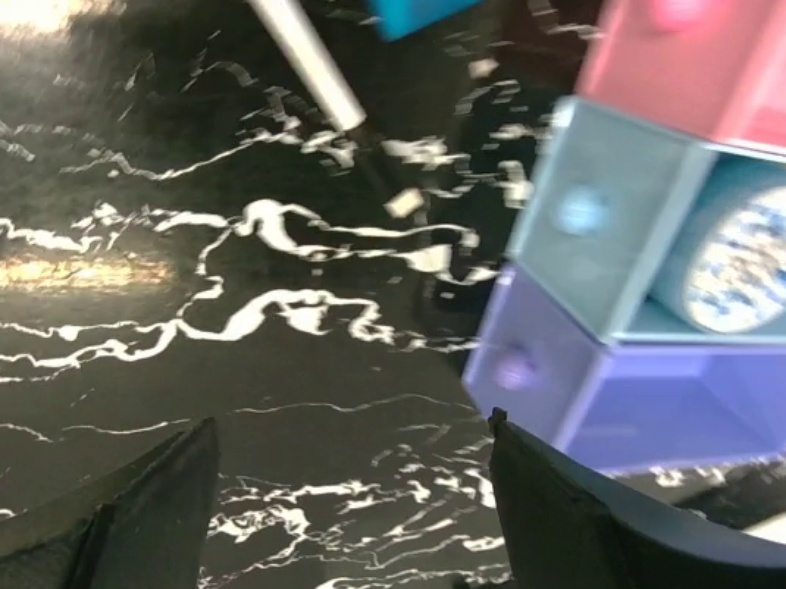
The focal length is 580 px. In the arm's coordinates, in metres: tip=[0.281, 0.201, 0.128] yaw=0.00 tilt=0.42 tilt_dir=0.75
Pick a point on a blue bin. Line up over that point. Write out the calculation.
Blue bin: at (617, 216)
Spot straight below the gripper: (268, 260)
Error right in the image ≈ 0.119 m
Error up in the image ≈ 0.025 m
Image right, in the arm's axes = (cos(yaw), sin(yaw)) = (cos(0.00), sin(0.00)) = (1.000, 0.000)
Image up, in the arm's axes = (-sin(yaw), cos(yaw)) = (0.000, 1.000)
Move = error right · image right + error up · image up = 0.119 · (1.000, 0.000) + 0.025 · (0.000, 1.000) = (0.119, 0.025) m
New position = tip + move = (0.281, 0.201) + (0.119, 0.025) = (0.400, 0.226) m
Length of the move = √(0.119² + 0.025²) = 0.122 m
Lined up before the move (within 0.02 m)? 0.122 ≥ 0.02, so no
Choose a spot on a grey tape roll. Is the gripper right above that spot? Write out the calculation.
Grey tape roll: at (750, 262)
Spot straight below the gripper: (268, 260)
Error right in the image ≈ 0.166 m
Error up in the image ≈ 0.009 m
Image right, in the arm's axes = (cos(yaw), sin(yaw)) = (cos(0.00), sin(0.00)) = (1.000, 0.000)
Image up, in the arm's axes = (-sin(yaw), cos(yaw)) = (0.000, 1.000)
Move = error right · image right + error up · image up = 0.166 · (1.000, 0.000) + 0.009 · (0.000, 1.000) = (0.166, 0.009) m
New position = tip + move = (0.281, 0.201) + (0.166, 0.009) = (0.447, 0.210) m
Length of the move = √(0.166² + 0.009²) = 0.166 m
Lined up (within 0.02 m)? 0.166 ≥ 0.02, so no
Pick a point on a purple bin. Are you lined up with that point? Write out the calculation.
Purple bin: at (617, 394)
Spot straight below the gripper: (268, 260)
Error right in the image ≈ 0.187 m
Error up in the image ≈ -0.101 m
Image right, in the arm's axes = (cos(yaw), sin(yaw)) = (cos(0.00), sin(0.00)) = (1.000, 0.000)
Image up, in the arm's axes = (-sin(yaw), cos(yaw)) = (0.000, 1.000)
Move = error right · image right + error up · image up = 0.187 · (1.000, 0.000) + (-0.101) · (0.000, 1.000) = (0.187, -0.101) m
New position = tip + move = (0.281, 0.201) + (0.187, -0.101) = (0.468, 0.100) m
Length of the move = √(0.187² + (-0.101)²) = 0.213 m
Lined up (within 0.02 m)? 0.213 ≥ 0.02, so no
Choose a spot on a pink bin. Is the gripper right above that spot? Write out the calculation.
Pink bin: at (705, 63)
Spot straight below the gripper: (268, 260)
Error right in the image ≈ 0.135 m
Error up in the image ≈ 0.075 m
Image right, in the arm's axes = (cos(yaw), sin(yaw)) = (cos(0.00), sin(0.00)) = (1.000, 0.000)
Image up, in the arm's axes = (-sin(yaw), cos(yaw)) = (0.000, 1.000)
Move = error right · image right + error up · image up = 0.135 · (1.000, 0.000) + 0.075 · (0.000, 1.000) = (0.135, 0.075) m
New position = tip + move = (0.281, 0.201) + (0.135, 0.075) = (0.416, 0.276) m
Length of the move = √(0.135² + 0.075²) = 0.154 m
Lined up (within 0.02 m)? 0.154 ≥ 0.02, so no
